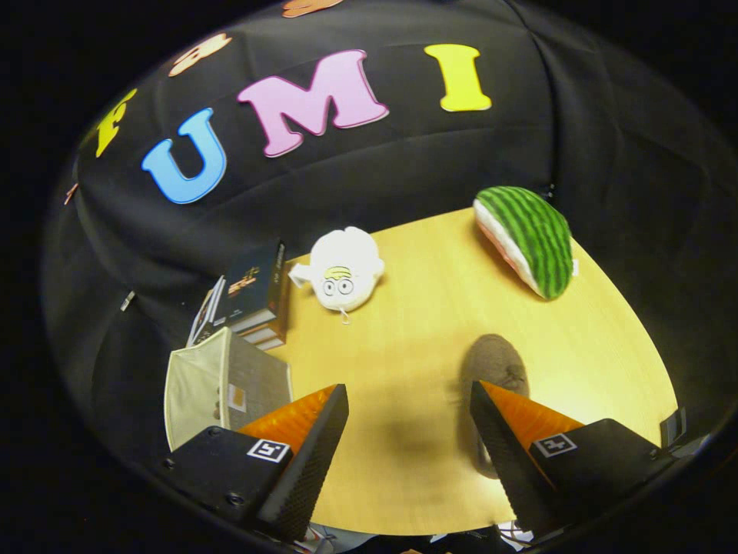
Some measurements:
Prompt: what depth is the blurred grey shoe at (x=493, y=365) at
Report lengths in cm.
Response: 26.7

Prompt: Next, the distance between the spot at pixel (x=270, y=338) and the blurred grey shoe at (x=493, y=365). Report lengths in cm.
Response: 43.5

Prompt: Determine whether the spot at pixel (x=460, y=141) is located at a distance greater than 100 centimeters from the camera. Reply YES or NO.
Response: NO

Prompt: Pick the farther one: the spot at pixel (x=270, y=338) or the spot at pixel (x=581, y=416).
Response: spot at pixel (x=270, y=338)

Prompt: Depth check: which is nearer the camera, the spot at pixel (x=397, y=244) or the spot at pixel (x=446, y=438)?
Response: spot at pixel (x=446, y=438)

Prompt: 32 centimeters — is the spot at pixel (x=489, y=156) closer than that to the camera? Reply YES or NO.
Response: NO

Prompt: From the camera, how far is the spot at pixel (x=574, y=278)? Report lengths in cm.
Response: 35.8

